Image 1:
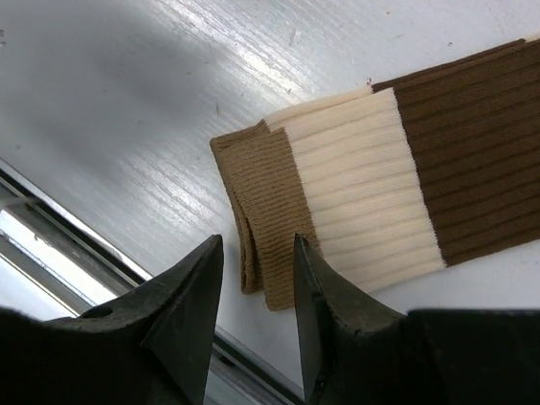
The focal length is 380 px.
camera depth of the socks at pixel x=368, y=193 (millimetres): 157
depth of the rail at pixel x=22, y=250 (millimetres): 169
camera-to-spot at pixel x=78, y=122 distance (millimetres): 166
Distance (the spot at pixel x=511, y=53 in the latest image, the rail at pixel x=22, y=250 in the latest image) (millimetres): 226
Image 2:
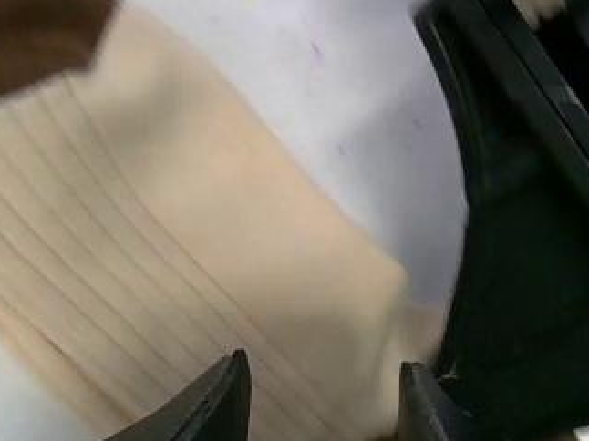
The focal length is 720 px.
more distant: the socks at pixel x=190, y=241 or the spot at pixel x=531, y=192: socks at pixel x=190, y=241
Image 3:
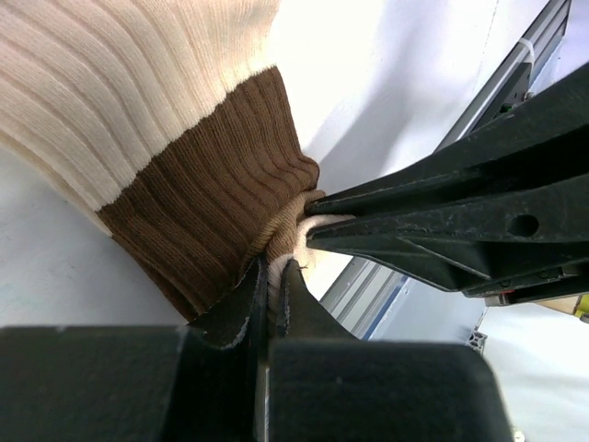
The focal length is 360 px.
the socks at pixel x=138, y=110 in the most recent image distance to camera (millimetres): 94
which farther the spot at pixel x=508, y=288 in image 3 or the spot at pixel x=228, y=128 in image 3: spot at pixel x=508, y=288 in image 3
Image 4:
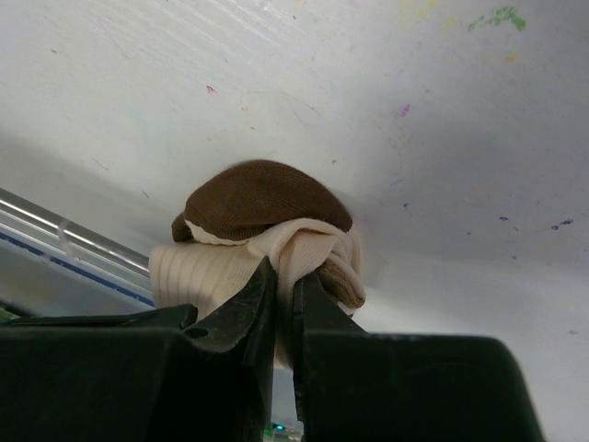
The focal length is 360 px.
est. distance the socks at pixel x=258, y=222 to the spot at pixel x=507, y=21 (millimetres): 101
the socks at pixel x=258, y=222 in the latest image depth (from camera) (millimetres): 144
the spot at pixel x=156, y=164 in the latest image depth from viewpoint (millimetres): 150
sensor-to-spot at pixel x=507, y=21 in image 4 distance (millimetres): 73
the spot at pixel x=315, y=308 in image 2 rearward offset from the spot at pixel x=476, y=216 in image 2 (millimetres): 34
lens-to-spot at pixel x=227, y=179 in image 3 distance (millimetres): 126
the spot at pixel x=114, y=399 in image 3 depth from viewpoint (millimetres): 30
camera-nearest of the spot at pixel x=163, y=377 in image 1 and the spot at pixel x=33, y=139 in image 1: spot at pixel x=163, y=377 in image 1
